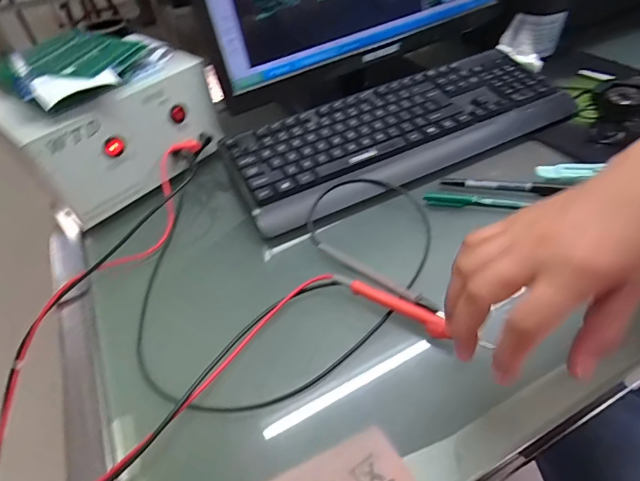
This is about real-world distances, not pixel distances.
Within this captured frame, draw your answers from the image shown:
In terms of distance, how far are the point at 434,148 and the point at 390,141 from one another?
56mm

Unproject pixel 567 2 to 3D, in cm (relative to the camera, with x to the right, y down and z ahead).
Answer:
(33.7, -32.3, 55.1)

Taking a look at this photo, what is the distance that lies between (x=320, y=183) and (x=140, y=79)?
22.0 centimetres

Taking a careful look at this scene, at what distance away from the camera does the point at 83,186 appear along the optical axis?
1.368 ft

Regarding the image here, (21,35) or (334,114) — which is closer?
(334,114)

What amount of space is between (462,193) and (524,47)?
11.97 inches

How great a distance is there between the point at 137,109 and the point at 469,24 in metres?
0.48

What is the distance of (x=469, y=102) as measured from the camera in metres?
0.52

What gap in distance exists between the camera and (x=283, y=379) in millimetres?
366

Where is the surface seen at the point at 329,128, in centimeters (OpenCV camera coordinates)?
(1.1, -13.4, 48.8)

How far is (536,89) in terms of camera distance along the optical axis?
1.713 ft

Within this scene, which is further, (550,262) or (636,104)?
(636,104)

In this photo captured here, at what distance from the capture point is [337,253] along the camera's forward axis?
0.40 meters

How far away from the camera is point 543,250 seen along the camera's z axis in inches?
8.95

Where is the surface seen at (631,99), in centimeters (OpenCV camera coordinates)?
(35.7, -16.1, 46.4)

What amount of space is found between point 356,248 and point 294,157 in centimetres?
12.7

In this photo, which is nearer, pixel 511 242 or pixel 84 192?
pixel 511 242

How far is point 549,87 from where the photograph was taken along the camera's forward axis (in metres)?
0.53

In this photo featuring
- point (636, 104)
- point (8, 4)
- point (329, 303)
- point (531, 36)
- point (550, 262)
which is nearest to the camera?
point (550, 262)

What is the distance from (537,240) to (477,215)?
205mm

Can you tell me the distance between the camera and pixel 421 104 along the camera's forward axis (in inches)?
20.07

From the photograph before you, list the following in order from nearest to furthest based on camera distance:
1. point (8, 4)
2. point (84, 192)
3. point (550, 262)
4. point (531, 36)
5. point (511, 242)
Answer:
point (550, 262), point (511, 242), point (84, 192), point (531, 36), point (8, 4)

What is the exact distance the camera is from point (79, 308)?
0.39 m
